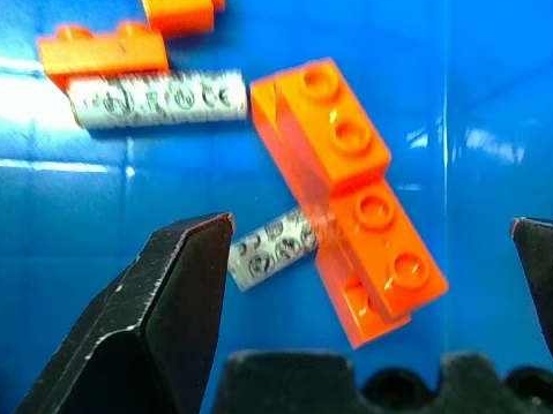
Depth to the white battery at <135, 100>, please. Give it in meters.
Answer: 0.124 m or so.
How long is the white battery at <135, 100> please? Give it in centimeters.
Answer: 4.6 cm or so.
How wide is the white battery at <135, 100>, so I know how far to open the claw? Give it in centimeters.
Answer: Looks like 1.3 cm.
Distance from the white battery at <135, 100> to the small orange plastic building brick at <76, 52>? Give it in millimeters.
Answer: Close to 18 mm.
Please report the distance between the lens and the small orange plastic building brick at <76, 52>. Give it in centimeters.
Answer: Approximately 11.9 cm.
